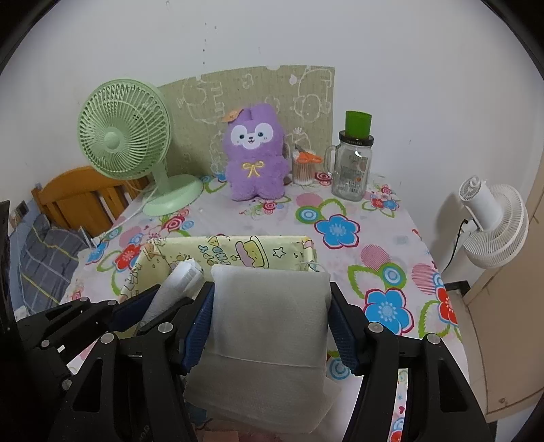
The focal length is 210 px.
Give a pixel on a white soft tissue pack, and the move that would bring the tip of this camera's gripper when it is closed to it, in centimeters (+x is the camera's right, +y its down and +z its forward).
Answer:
(269, 320), offset (-0.2, 0.5, -3.6)

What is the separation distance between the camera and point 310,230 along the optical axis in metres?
0.367

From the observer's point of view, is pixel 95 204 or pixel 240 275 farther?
pixel 95 204

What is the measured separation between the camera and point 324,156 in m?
0.504

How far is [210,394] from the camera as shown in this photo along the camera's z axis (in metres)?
0.075

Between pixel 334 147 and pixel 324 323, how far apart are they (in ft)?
1.309

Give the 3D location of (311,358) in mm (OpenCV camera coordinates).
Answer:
(18, 56, 80)

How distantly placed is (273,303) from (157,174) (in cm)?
46.4

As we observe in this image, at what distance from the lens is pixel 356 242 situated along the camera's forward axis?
1.106 feet

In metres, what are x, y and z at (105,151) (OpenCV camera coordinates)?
(-0.308, -0.151, 0.278)

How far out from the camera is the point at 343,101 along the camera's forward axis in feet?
1.325

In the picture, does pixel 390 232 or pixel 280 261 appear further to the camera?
pixel 390 232

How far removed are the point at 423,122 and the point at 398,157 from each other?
13.2cm

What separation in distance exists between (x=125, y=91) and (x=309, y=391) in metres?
0.431

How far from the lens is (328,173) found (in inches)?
20.20

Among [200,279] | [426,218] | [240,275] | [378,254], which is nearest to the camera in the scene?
[240,275]

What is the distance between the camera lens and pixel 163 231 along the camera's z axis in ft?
1.294

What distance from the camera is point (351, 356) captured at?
0.067 metres
